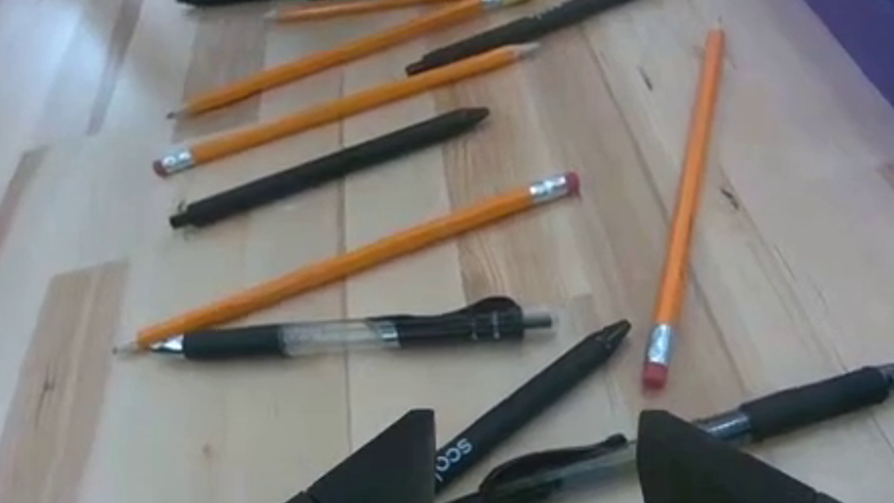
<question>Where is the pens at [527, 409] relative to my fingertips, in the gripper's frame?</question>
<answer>0.4 centimetres to the right, then 3.8 centimetres down, then 7.9 centimetres forward.</answer>
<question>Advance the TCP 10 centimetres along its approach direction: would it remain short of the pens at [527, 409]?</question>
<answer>No.</answer>
